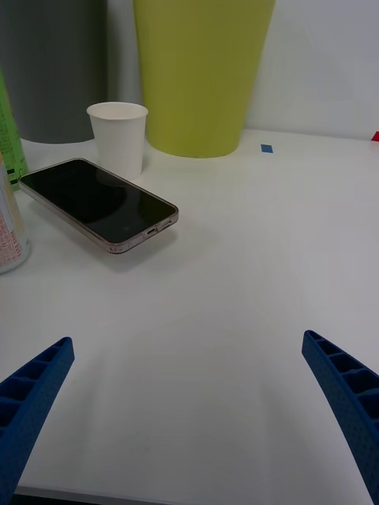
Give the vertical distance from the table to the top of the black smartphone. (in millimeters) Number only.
39
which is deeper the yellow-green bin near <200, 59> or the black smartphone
yellow-green bin
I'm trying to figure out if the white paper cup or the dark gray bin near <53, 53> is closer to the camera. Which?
white paper cup
